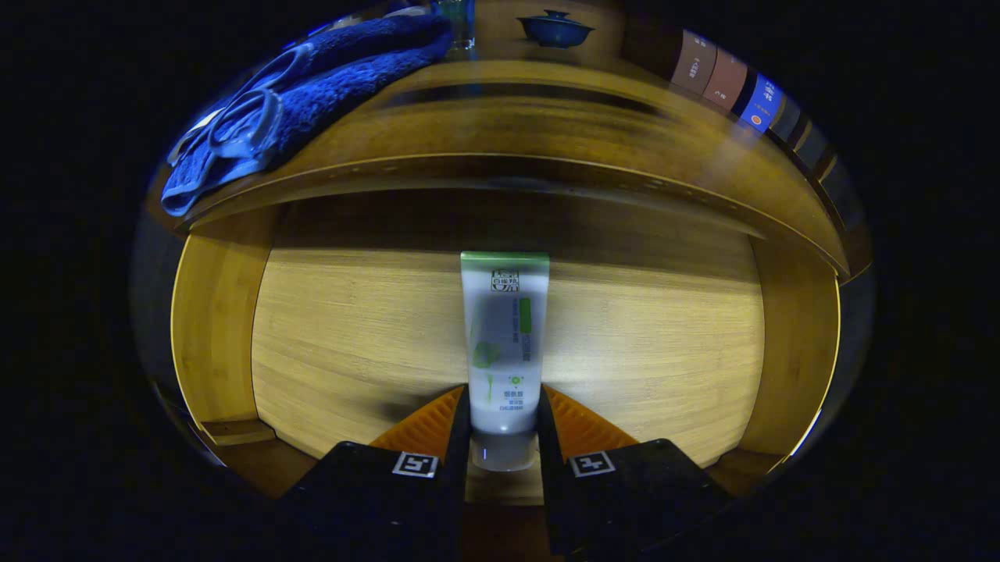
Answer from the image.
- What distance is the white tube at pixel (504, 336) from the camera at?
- Approximately 11.4cm.
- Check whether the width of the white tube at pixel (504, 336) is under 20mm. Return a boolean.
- False
